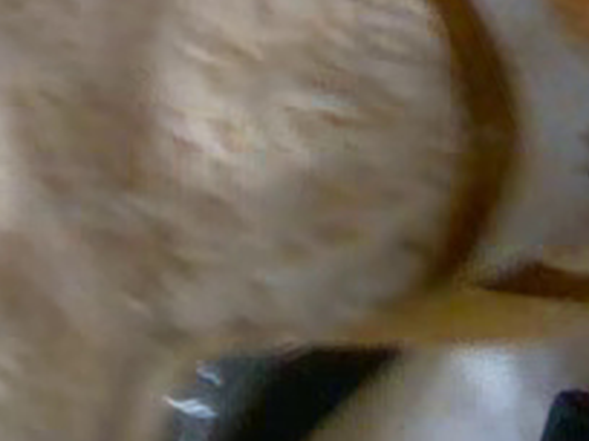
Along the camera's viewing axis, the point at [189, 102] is 91 millimeters out.
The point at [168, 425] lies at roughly 87 millimeters from the camera.
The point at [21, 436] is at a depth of 100 millimeters.
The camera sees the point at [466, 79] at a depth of 83 millimeters.
